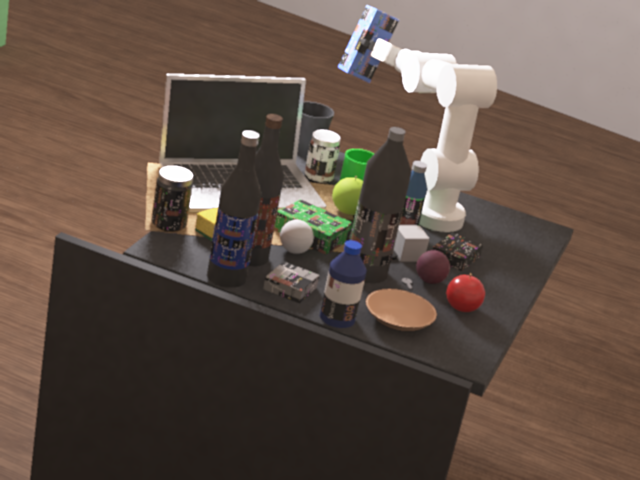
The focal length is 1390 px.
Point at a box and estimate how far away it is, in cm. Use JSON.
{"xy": [320, 224], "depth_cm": 282.1}
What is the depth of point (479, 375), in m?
2.507
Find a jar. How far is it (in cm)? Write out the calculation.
Pixel: (172, 199)
Opposite edges: (168, 230), (177, 167)
Size in pixels = √((177 - 168)² + (230 - 167)²) = 64 px
True size ≈ 12.7 cm
Distance from the camera = focal length × true size / size in pixels = 1390 × 12.7 / 64 = 275.8 cm
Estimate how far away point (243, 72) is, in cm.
533.9
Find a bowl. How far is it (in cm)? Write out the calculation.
Pixel: (400, 309)
Opposite edges: (366, 303), (435, 317)
Size in pixels = √((435 - 366)² + (317 - 303)²) = 70 px
True size ≈ 13.2 cm
Distance from the camera = focal length × true size / size in pixels = 1390 × 13.2 / 70 = 262.1 cm
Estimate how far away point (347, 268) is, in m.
2.516
